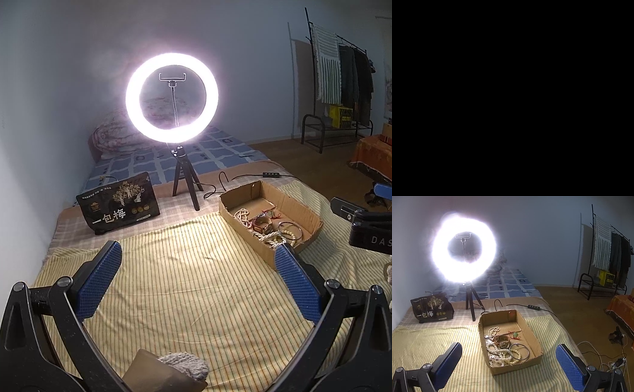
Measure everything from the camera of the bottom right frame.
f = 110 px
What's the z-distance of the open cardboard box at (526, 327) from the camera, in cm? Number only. 41.5
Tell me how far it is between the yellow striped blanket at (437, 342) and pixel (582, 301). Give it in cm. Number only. 180.9
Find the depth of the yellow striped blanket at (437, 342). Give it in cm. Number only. 36.8
